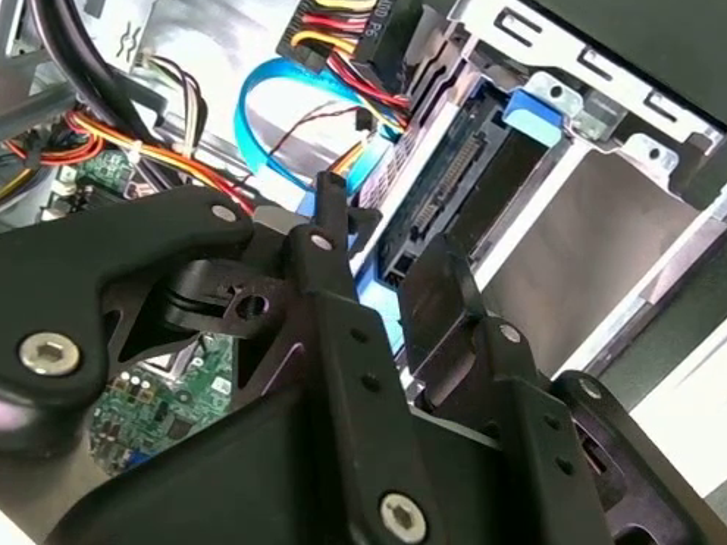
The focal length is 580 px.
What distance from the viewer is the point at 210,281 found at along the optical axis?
0.107 meters

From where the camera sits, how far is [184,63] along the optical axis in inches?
12.23

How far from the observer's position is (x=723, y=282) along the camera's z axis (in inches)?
6.84

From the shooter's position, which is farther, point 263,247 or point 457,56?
point 457,56

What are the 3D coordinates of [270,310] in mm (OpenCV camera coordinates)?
(-18, 7, 111)

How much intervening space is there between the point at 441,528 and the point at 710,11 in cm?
13.8

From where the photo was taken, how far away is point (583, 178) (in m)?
0.290

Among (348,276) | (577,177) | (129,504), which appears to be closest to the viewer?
(129,504)

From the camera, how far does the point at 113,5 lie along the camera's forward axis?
244 mm

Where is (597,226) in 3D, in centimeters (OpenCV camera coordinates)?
(10.3, -2.0, 26.1)

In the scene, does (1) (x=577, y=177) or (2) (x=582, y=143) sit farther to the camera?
(1) (x=577, y=177)

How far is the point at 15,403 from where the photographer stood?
0.196 feet

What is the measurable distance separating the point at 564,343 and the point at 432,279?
117 mm

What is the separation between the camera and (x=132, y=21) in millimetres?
247

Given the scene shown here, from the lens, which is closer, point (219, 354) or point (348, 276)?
point (348, 276)

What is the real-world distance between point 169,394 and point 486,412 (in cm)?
33.6

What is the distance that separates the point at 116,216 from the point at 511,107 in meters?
0.114

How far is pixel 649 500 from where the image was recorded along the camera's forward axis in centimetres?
10.4

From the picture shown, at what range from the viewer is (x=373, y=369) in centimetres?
8.6

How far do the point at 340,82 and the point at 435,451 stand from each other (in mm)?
152

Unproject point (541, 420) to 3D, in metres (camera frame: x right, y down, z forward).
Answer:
(0.029, 0.025, 0.097)

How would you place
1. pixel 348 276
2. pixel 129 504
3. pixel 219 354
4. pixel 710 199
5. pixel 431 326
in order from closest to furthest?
pixel 129 504, pixel 348 276, pixel 431 326, pixel 710 199, pixel 219 354

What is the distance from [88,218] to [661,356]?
0.172 metres
